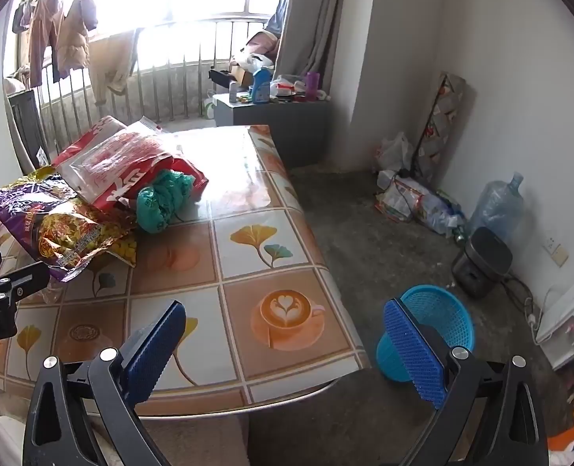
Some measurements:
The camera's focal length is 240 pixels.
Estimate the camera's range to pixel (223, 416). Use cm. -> 13.6 cm
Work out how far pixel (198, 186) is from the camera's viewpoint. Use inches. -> 13.3 in
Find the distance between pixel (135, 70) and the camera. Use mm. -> 1533 mm
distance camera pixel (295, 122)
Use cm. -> 118.2 cm
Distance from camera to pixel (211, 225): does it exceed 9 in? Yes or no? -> yes
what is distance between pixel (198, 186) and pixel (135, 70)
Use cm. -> 225.8 cm
